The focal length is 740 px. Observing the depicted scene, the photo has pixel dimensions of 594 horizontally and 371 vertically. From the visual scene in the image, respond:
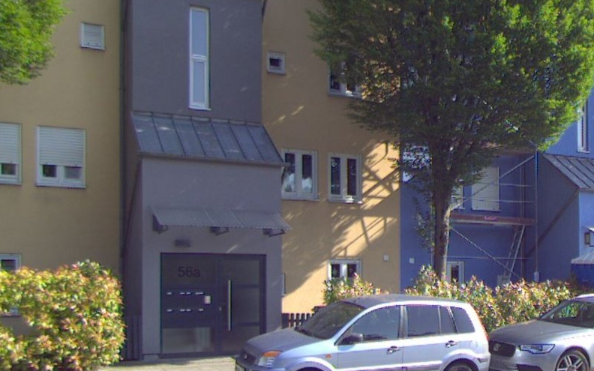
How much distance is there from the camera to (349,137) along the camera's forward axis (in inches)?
786

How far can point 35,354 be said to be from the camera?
549 inches

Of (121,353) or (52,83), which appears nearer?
(121,353)

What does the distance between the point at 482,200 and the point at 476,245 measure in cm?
130

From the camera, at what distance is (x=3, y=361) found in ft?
41.8

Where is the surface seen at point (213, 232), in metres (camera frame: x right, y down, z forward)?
(-1.69, 0.96, 15.88)

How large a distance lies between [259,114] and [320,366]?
32.3ft

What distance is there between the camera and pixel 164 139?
16.2m

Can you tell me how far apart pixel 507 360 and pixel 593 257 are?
6494 mm

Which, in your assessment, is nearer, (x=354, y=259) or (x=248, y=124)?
(x=248, y=124)

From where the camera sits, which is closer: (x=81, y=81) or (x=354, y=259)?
(x=81, y=81)

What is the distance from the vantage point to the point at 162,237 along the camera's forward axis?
1547cm

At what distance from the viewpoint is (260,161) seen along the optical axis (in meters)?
16.3

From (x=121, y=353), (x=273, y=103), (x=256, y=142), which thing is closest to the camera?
(x=121, y=353)

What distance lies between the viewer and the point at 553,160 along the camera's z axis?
20.2m

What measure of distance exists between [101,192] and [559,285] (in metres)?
10.8

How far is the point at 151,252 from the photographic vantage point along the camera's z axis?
1540 centimetres

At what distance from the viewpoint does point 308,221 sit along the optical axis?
19.3 meters

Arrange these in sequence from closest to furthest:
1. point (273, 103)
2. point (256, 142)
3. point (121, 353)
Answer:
point (121, 353) < point (256, 142) < point (273, 103)

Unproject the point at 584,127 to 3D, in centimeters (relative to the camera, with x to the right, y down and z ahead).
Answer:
(860, -173, 2140)

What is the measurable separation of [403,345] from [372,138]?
32.9 feet

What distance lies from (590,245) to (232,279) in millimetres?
8823

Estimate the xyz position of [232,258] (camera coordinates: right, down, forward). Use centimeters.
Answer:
(-130, 148, 1595)
